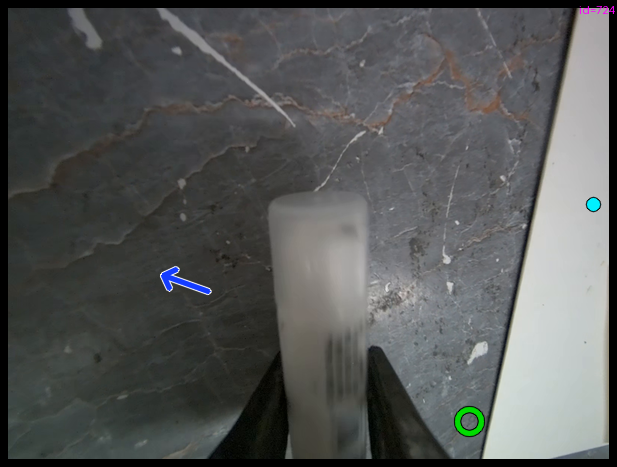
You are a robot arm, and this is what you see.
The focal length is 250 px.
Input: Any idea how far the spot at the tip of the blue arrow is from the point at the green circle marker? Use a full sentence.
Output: Taking depth into account, the spot at the tip of the blue arrow and the point at the green circle marker are 15.4 cm apart.
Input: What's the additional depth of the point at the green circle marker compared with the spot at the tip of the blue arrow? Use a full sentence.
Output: Relative to the camera, the point at the green circle marker is deeper than the spot at the tip of the blue arrow by 3.9 cm.
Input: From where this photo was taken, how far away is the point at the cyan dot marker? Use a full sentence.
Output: In camera coordinates, the point at the cyan dot marker has a depth of 10.9 cm.
